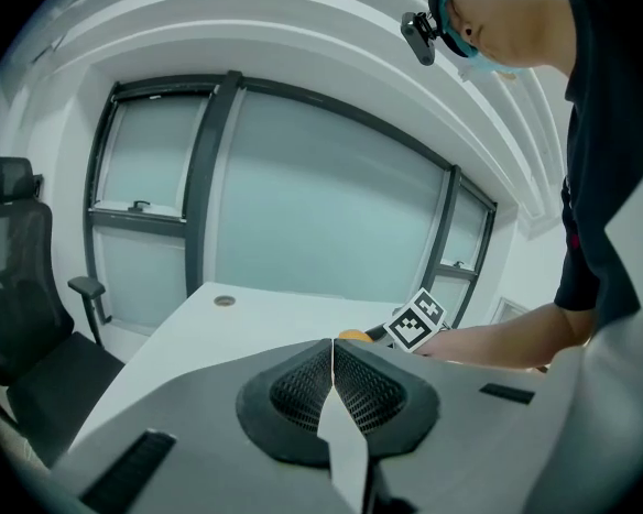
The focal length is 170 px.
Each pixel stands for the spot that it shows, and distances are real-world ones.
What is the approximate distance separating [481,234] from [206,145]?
101.92 inches

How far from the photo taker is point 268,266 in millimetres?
1022

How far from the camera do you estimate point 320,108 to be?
0.824 metres

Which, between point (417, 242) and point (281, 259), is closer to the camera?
point (281, 259)

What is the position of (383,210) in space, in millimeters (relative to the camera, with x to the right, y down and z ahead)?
(434, -327, 1097)

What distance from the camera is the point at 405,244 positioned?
47.94 inches

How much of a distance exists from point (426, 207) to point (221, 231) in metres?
1.485

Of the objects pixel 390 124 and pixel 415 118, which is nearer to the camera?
pixel 415 118

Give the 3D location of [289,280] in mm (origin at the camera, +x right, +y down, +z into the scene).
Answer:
(-213, 151, 1075)

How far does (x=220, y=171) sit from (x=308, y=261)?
754mm

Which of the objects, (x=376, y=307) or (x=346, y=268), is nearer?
(x=376, y=307)

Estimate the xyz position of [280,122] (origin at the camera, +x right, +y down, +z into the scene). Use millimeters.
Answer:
(-249, -780, 806)

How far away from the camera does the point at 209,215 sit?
85.2cm

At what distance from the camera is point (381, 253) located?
118.5cm

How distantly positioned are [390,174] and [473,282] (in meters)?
1.672

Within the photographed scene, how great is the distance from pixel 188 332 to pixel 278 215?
30.12 inches

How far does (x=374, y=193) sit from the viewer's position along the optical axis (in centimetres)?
104.9

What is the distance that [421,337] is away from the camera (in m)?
0.226

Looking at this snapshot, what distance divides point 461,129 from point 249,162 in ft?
4.379

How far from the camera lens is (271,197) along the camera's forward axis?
0.918 meters

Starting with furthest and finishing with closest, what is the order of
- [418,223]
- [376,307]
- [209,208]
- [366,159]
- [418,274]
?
[418,274]
[418,223]
[366,159]
[209,208]
[376,307]

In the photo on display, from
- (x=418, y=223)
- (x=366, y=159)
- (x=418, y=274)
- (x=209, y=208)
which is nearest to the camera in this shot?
(x=209, y=208)

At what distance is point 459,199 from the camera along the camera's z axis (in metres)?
1.230
